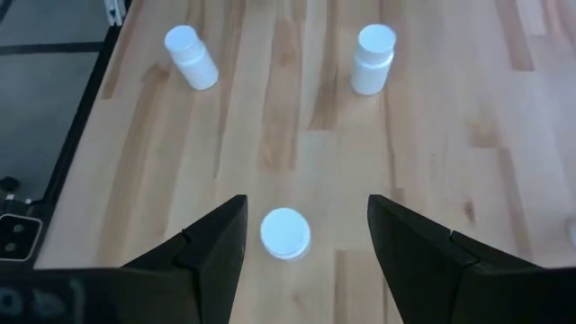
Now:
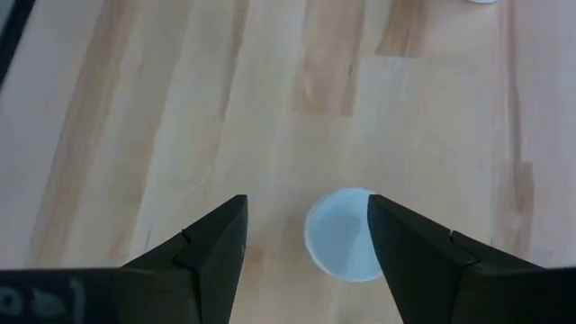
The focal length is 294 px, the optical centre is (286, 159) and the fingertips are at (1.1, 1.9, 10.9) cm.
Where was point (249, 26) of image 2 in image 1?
[229, 118]
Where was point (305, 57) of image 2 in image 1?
[265, 134]
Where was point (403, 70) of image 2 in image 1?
[325, 138]
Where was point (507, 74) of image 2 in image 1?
[386, 137]
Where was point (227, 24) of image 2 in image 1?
[215, 118]
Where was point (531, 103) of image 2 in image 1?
[401, 153]
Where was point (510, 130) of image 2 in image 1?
[389, 170]
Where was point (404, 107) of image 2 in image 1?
[326, 161]
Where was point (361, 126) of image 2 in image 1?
[301, 175]
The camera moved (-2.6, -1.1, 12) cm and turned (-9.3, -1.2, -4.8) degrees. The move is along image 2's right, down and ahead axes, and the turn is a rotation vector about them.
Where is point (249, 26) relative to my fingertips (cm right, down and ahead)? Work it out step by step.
Match in image 1: (229, 118)
Lens distortion: small
With the camera's turn undone = (229, 118) rotated by (9.3, 1.2, 4.8) degrees = (239, 63)
Disparity in y = 63 - 26 = 37 px
Pixels from centre = 63 - 159 = -96 px
Depth = (focal length * move down - pixels from centre * move ahead) / disparity = (294 * (-1.1) - (-96) * 12) / 37 = (-323.4 - (-1152)) / 37 = 828.6 / 37 = 22.4 cm
Right of the camera = (x - centre x) * depth / focal length = (249 - 286) * 22.4 / 294 = -2.8 cm
Down from the camera = (y - centre y) * depth / focal length = (26 - 159) * 22.4 / 294 = -10.1 cm
Offset = (right, down, depth) - fingertips = (-2.8, -10.1, 22.4) - (1.1, 1.9, 10.9) = (-3.9, -12.0, 11.5) cm
Would the fingertips close on that exact spot? no
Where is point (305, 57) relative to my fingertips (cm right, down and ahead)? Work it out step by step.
Match in image 1: (265, 134)
Lens distortion: small
With the camera's turn undone = (265, 134) rotated by (9.3, 1.2, 4.8) degrees = (275, 83)
Disparity in x = 275 - 305 = -30 px
Pixels from centre = 275 - 286 = -11 px
Depth = (focal length * move right - pixels from centre * move ahead) / disparity = (294 * (-2.6) - (-11) * 12) / (-30) = (-764.4 - (-132)) / (-30) = -632.4 / (-30) = 21.1 cm
Right of the camera = (x - centre x) * depth / focal length = (305 - 286) * 21.1 / 294 = 1.4 cm
Down from the camera = (y - centre y) * depth / focal length = (57 - 159) * 21.1 / 294 = -7.3 cm
Offset = (right, down, depth) - fingertips = (1.4, -7.3, 21.1) - (1.1, 1.9, 10.9) = (0.3, -9.2, 10.2) cm
Would the fingertips close on that exact spot? no
